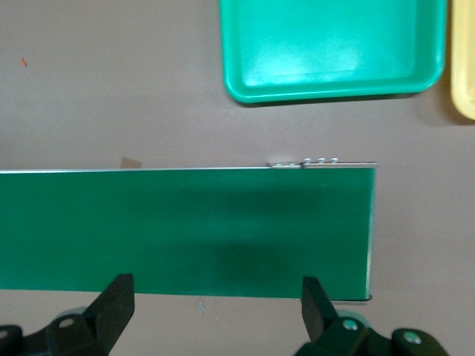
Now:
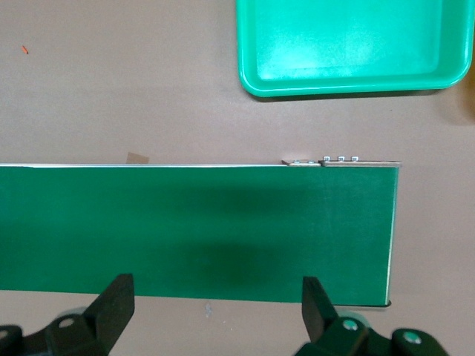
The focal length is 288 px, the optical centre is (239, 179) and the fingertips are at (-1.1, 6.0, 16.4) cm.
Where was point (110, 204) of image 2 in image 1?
[105, 207]
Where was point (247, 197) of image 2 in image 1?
[234, 198]
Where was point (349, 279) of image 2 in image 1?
[331, 275]
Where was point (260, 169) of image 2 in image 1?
[245, 171]
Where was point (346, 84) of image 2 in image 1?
[326, 90]
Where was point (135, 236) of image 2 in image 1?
[131, 237]
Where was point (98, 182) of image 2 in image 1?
[93, 186]
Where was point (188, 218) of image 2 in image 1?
[180, 219]
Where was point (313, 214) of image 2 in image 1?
[297, 214]
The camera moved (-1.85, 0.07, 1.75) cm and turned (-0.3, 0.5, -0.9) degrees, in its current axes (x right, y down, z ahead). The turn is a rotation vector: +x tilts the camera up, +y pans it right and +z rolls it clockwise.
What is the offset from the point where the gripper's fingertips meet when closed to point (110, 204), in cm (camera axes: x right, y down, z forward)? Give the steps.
Match in image 1: (105, 207)
Lens distortion: small
Corrected for the turn = (105, 207) rotated by (0.3, -0.5, 0.9) degrees = (102, 203)
Disparity in x = 102 − 110 = -8 px, too small to triangulate
Depth ≈ 31.4 cm
Right of the camera ≈ -14.2 cm
Down from the camera ≈ 2.8 cm
Offset = (right, down, depth) − fingertips = (-14.2, 2.8, 31.4) − (-1.1, 6.0, 16.4) = (-13.1, -3.2, 15.0) cm
Between the fingers? no
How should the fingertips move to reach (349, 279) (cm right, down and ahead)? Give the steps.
Match in image 1: (331, 275)
Lens distortion: small
Corrected for the turn = (331, 275) rotated by (0.3, -0.5, 0.9) degrees = (327, 274)
Disparity in x = 327 − 349 = -22 px
Pixels from centre = 327 − 239 = 88 px
Depth = (focal length × move right − pixels from centre × move ahead) / disparity = (288 × (-1.85) − 88 × 1.75) / (-22) = (-532.8 − 154) / (-22) = -686.8 / (-22) = 31.2 cm
Right of the camera ≈ 12.0 cm
Down from the camera ≈ 11.0 cm
Offset = (right, down, depth) − fingertips = (12.0, 11.0, 31.2) − (-1.1, 6.0, 16.4) = (13.1, 5.0, 14.8) cm
Between the fingers? no
